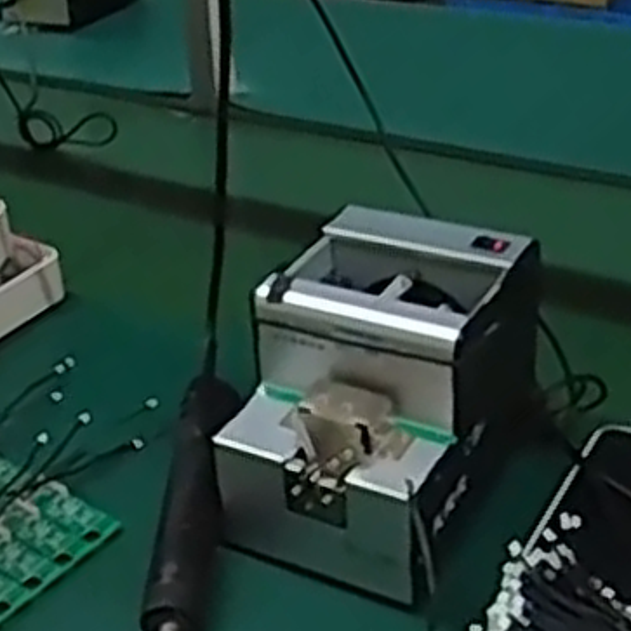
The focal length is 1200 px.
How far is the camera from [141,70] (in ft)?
5.279

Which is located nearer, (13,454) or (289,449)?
(289,449)

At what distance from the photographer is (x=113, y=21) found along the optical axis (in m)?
1.749

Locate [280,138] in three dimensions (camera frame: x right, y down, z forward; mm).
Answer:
(-38, -193, 1301)

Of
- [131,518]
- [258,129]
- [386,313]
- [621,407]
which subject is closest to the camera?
[386,313]

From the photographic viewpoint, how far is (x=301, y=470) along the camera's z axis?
2.129 feet

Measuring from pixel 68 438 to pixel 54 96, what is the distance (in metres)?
0.796

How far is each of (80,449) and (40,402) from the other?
0.274ft

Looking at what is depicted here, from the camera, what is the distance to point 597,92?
1.387 metres

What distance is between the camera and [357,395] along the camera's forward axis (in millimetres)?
669

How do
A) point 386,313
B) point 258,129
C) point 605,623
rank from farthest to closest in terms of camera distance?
1. point 258,129
2. point 386,313
3. point 605,623

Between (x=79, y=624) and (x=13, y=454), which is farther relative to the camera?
(x=13, y=454)

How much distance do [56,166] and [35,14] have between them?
0.432 meters

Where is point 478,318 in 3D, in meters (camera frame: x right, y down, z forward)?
(0.088, 0.002, 0.659)

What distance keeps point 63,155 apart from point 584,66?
602mm

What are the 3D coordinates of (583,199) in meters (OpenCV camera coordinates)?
(0.237, -0.103, 1.086)

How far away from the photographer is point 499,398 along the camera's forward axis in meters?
0.692

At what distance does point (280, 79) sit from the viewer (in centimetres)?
137.7

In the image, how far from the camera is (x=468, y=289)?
700 mm

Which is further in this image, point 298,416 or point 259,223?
point 259,223

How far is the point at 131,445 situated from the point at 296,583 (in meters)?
0.169

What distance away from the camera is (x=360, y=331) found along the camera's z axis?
2.134ft

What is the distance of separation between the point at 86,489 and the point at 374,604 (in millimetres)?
206
